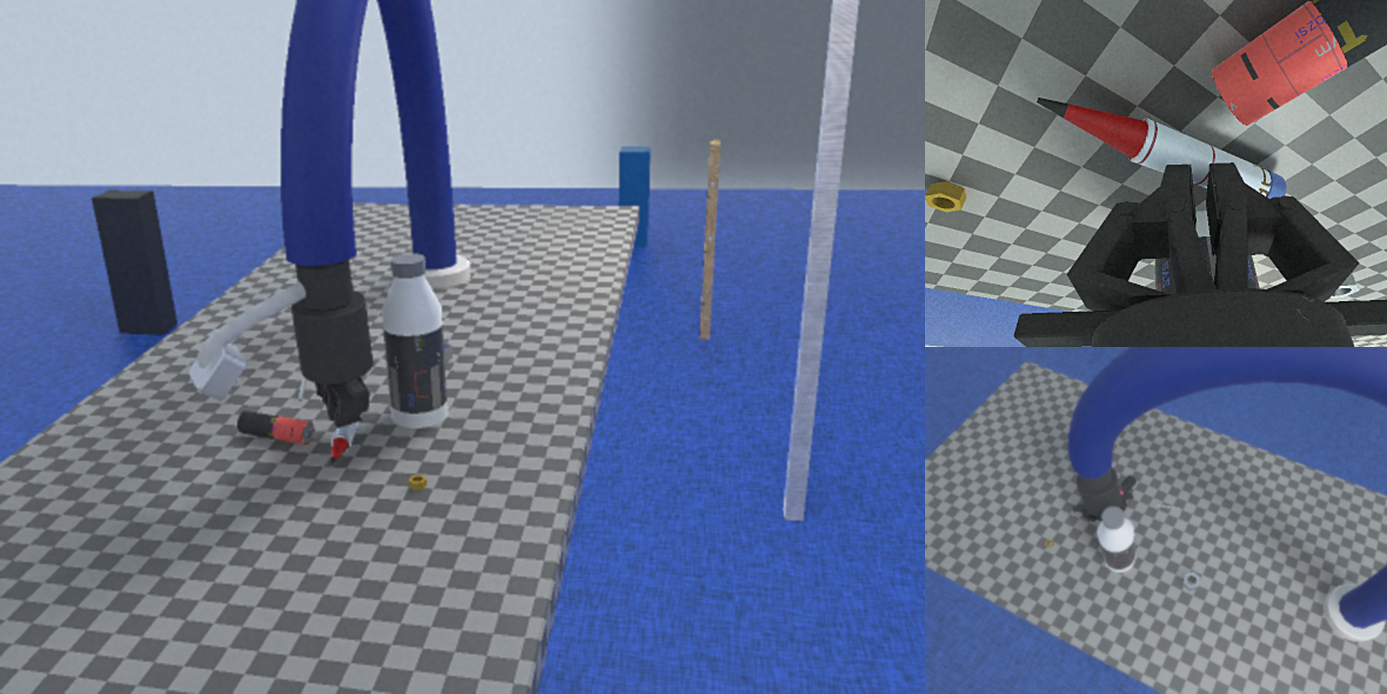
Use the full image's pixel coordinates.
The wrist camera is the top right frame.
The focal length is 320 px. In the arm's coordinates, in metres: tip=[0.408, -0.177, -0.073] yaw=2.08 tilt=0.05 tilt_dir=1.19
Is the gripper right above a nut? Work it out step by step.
Nut: at (947, 192)
Where the gripper would land: (1198, 177)
Offset right in the picture ≈ -0.105 m
Offset up in the picture ≈ -0.014 m
Picture right, in the arm's axes = (cos(yaw), sin(yaw)) = (cos(2.08), sin(2.08)) = (-0.487, 0.873)
Picture up, in the arm's axes = (-sin(yaw), cos(yaw)) = (-0.873, -0.487)
Move = offset right × picture right + offset up × picture up = -0.105 × (-0.487, 0.873) + (-0.014) × (-0.873, -0.487) = (0.063, -0.085) m
New position = tip + move = (0.408, -0.177) + (0.063, -0.085) = (0.471, -0.262) m
Distance to move = √(0.063² + (-0.085)²) = 0.106 m
Lined up (within 0.02 m)? 0.106 ≥ 0.02, so no
